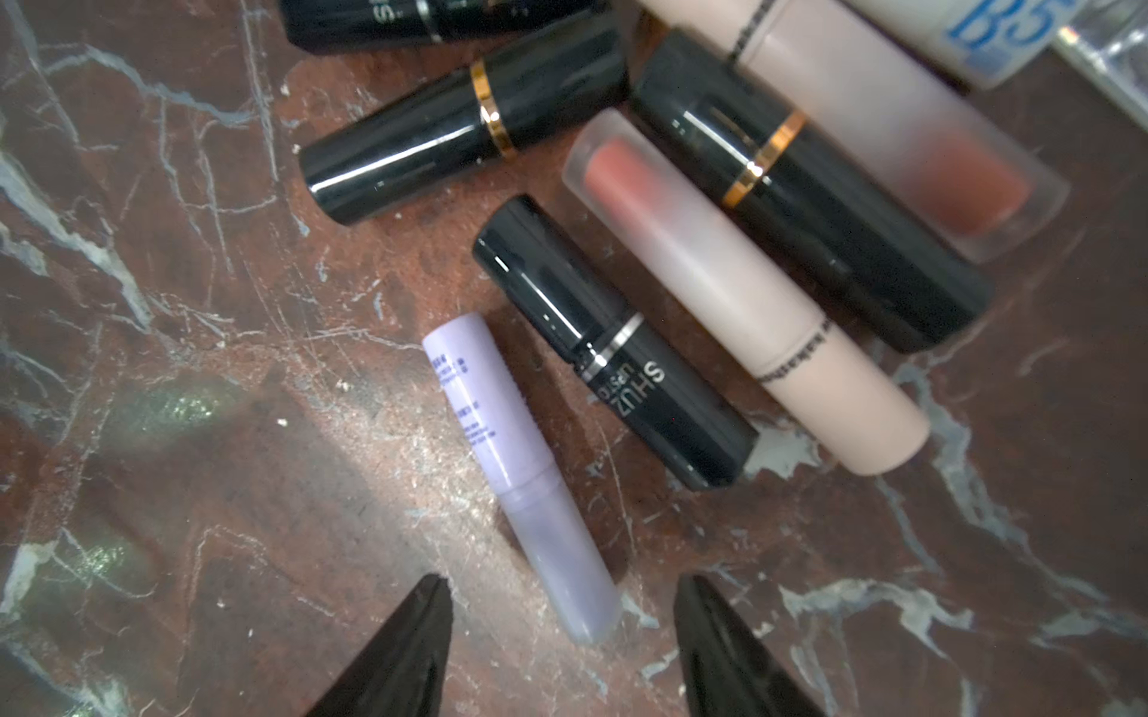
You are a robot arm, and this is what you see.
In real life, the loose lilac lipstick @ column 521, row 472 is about 82 millimeters long.
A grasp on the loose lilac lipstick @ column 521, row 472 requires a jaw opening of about 16 millimeters.
